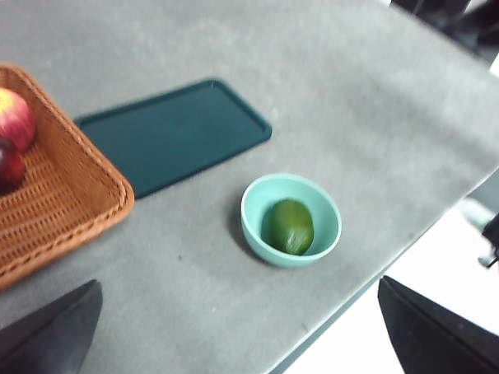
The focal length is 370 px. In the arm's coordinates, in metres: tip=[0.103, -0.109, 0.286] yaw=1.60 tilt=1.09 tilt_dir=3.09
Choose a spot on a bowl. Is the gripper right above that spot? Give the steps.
Bowl: at (328, 216)
Spot straight below the gripper: below the image
Gap right in the image ≈ 0.144 m
Gap up in the image ≈ 0.230 m
Image right, in the arm's axes = (cos(yaw), sin(yaw)) = (cos(1.60), sin(1.60)) = (-0.029, 1.000)
Image up, in the arm's axes = (-sin(yaw), cos(yaw)) = (-1.000, -0.029)
Move = gap right × image right + gap up × image up = 0.144 × (-0.029, 1.000) + 0.230 × (-1.000, -0.029) = (-0.234, 0.137) m
Goal = tip + move = (0.103, -0.109) + (-0.234, 0.137) = (-0.131, 0.028) m
Distance to move = √((-0.234)² + 0.137²) = 0.271 m
Lined up (within 0.02 m)? 0.271 ≥ 0.02, so no
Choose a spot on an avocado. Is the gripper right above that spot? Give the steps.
Avocado: at (291, 226)
Spot straight below the gripper: below the image
Gap right in the image ≈ 0.094 m
Gap up in the image ≈ 0.204 m
Image right, in the arm's axes = (cos(yaw), sin(yaw)) = (cos(1.60), sin(1.60)) = (-0.029, 1.000)
Image up, in the arm's axes = (-sin(yaw), cos(yaw)) = (-1.000, -0.029)
Move = gap right × image right + gap up × image up = 0.094 × (-0.029, 1.000) + 0.204 × (-1.000, -0.029) = (-0.207, 0.088) m
Goal = tip + move = (0.103, -0.109) + (-0.207, 0.088) = (-0.104, -0.021) m
Distance to move = √((-0.207)² + 0.088²) = 0.225 m
Lined up (within 0.02 m)? 0.225 ≥ 0.02, so no
